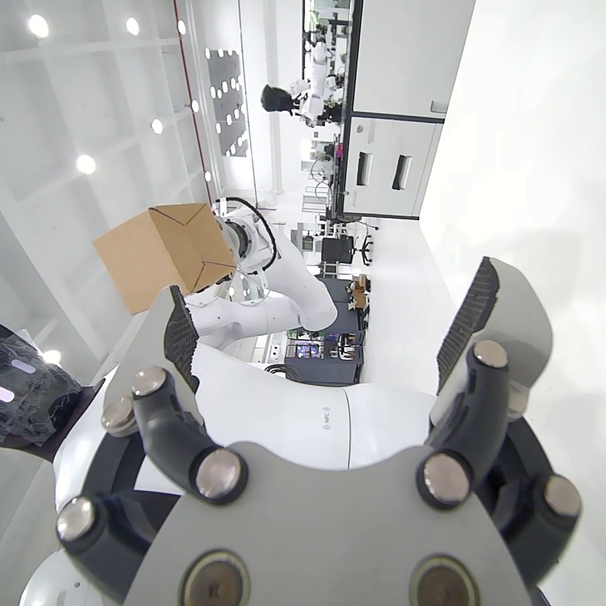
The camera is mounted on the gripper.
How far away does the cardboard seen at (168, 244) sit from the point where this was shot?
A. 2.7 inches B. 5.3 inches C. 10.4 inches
C
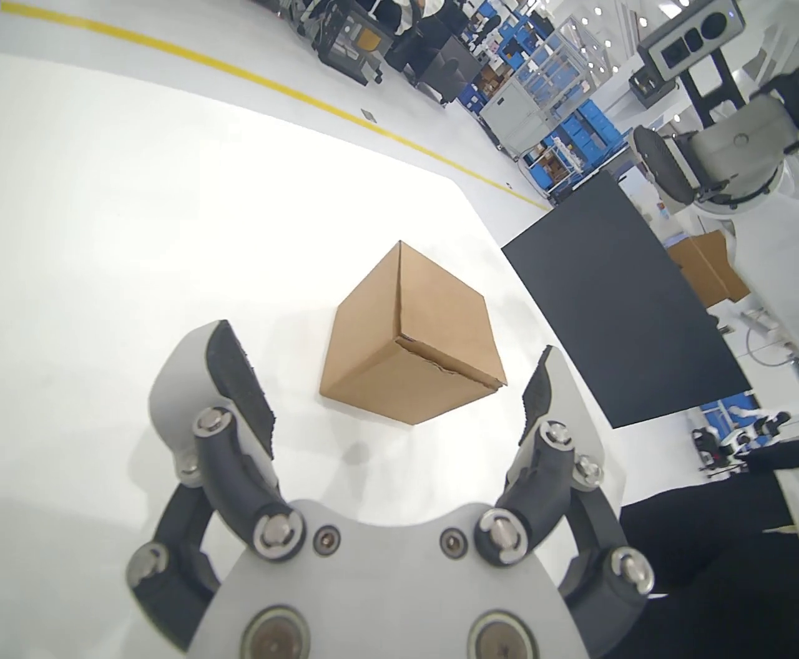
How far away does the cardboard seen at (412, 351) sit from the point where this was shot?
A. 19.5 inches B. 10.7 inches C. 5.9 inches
C
